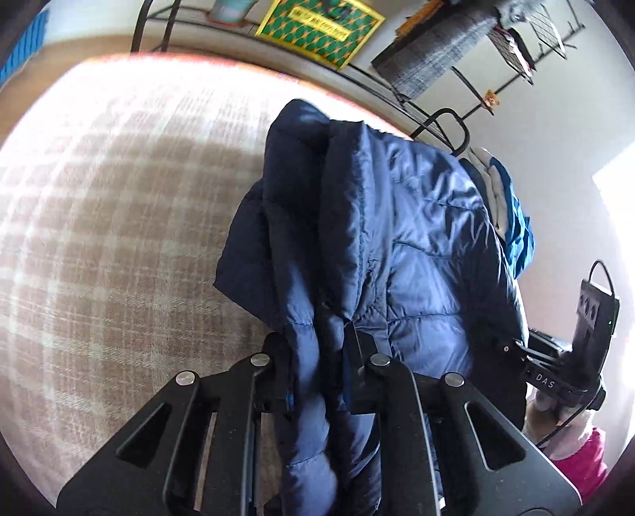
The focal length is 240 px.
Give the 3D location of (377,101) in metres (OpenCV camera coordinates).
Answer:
(0.356, -0.878, 1.195)

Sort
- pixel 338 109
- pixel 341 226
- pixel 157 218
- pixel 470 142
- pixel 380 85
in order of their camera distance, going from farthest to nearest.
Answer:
pixel 470 142, pixel 380 85, pixel 338 109, pixel 157 218, pixel 341 226

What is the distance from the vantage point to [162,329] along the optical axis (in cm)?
12.9

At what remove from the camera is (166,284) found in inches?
5.61

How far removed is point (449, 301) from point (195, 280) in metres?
0.228

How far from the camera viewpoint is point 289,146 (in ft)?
0.377

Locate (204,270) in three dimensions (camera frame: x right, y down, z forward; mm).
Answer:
(-79, 13, 160)

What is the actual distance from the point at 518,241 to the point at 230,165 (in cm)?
60.8

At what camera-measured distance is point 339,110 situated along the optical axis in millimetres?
363

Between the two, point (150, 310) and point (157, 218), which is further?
point (157, 218)

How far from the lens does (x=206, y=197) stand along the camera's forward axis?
7.31 inches

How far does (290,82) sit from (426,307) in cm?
38.2

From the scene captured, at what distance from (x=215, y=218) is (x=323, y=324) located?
0.132 metres

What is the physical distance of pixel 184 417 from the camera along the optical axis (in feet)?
0.153

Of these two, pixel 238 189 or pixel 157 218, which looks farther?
pixel 238 189

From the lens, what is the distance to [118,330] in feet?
0.368

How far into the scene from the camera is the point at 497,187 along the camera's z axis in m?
0.433
